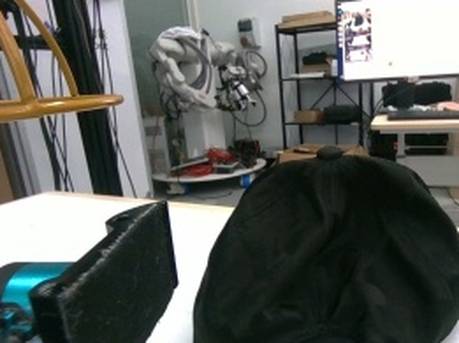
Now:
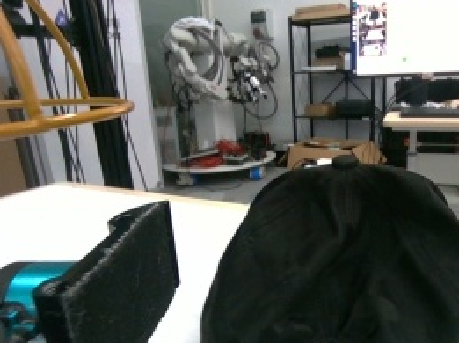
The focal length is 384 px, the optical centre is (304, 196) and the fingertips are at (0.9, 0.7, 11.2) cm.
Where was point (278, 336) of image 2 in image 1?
[269, 322]
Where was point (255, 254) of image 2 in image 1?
[244, 244]
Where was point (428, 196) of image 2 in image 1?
[410, 184]
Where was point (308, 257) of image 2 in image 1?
[296, 246]
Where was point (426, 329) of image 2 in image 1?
[412, 313]
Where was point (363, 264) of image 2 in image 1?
[350, 253]
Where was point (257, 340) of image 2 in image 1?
[248, 326]
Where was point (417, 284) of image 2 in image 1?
[403, 270]
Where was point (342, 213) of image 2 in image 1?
[327, 203]
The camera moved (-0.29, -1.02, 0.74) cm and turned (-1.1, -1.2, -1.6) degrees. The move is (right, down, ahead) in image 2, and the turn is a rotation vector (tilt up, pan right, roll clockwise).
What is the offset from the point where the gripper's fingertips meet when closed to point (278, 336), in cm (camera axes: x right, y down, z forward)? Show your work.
In image 1: (269, 322)
Lens distortion: small
With the camera's turn undone = (269, 322) rotated by (1.1, 1.2, 1.6) degrees = (274, 313)
Shift in y = 313 − 336 = -23 px
Pixels from centre = 313 − 196 = 117 px
Depth = (focal length × move down − pixels from centre × move ahead) / shift = (384 × (-1.02) − 117 × 0.74) / (-23) = (-391.68 − 86.58) / (-23) = -478.26 / (-23) = 20.8 cm
Right of the camera = (x − centre x) × depth / focal length = (278 − 304) × 20.8 / 384 = -1.4 cm
Down from the camera = (y − centre y) × depth / focal length = (336 − 196) × 20.8 / 384 = 7.6 cm
From the fingertips = (right, down, depth) − fingertips = (-1.4, 7.6, 20.8) − (0.9, 0.7, 11.2) = (-2.3, 6.9, 9.6) cm
Between the fingers? no
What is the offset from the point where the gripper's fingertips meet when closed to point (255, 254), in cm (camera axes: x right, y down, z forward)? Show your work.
In image 1: (244, 244)
Lens distortion: small
With the camera's turn undone = (244, 244) rotated by (1.1, 1.2, 1.6) degrees = (251, 235)
Shift in y = 235 − 254 = -19 px
Pixels from centre = 235 − 196 = 39 px
Depth = (focal length × move down − pixels from centre × move ahead) / shift = (384 × (-1.02) − 39 × 0.74) / (-19) = (-391.68 − 28.86) / (-19) = -420.54 / (-19) = 22.1 cm
Right of the camera = (x − centre x) × depth / focal length = (255 − 304) × 22.1 / 384 = -2.8 cm
Down from the camera = (y − centre y) × depth / focal length = (254 − 196) × 22.1 / 384 = 3.3 cm
From the fingertips = (right, down, depth) − fingertips = (-2.8, 3.3, 22.1) − (0.9, 0.7, 11.2) = (-3.7, 2.6, 10.9) cm
Between the fingers? no
